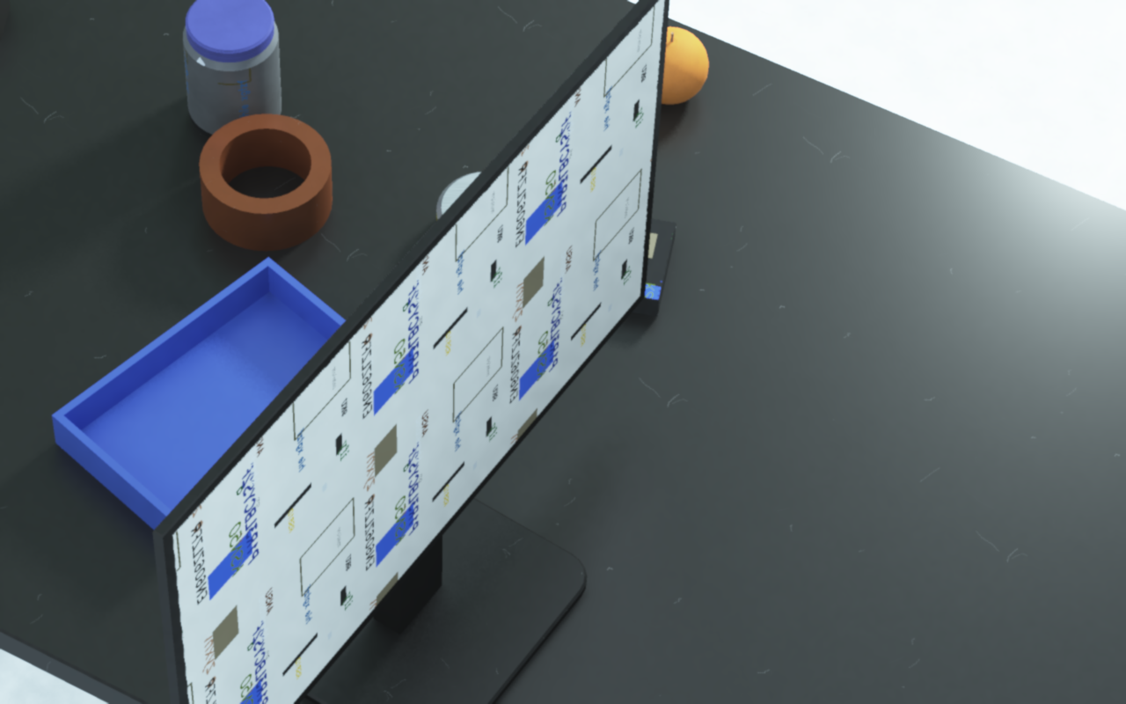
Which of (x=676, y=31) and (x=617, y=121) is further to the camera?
(x=676, y=31)

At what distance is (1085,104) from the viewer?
4.11m

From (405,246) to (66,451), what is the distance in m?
0.34

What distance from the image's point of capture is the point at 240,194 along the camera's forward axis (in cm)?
283.0

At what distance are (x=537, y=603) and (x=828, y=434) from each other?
290 millimetres

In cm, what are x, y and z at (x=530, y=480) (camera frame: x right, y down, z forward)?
(-2.5, 10.1, 272.3)

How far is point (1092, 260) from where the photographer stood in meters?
2.88

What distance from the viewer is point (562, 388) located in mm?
2643

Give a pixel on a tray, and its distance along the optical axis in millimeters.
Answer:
(194, 390), 2762 millimeters

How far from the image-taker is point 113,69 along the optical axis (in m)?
2.97

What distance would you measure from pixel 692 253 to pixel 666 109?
0.526 ft

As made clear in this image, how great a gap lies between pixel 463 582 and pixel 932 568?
1.196ft

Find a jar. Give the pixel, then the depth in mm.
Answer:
(230, 62), 2844 mm

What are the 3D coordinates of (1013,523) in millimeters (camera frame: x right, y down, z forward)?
(354, 134, 2714)

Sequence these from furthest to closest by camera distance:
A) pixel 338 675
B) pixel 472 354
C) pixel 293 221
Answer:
pixel 293 221
pixel 338 675
pixel 472 354

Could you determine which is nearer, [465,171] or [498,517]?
[498,517]

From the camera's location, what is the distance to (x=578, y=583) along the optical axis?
2.65 meters

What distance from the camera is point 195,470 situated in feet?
8.91

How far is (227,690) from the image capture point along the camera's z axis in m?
2.34
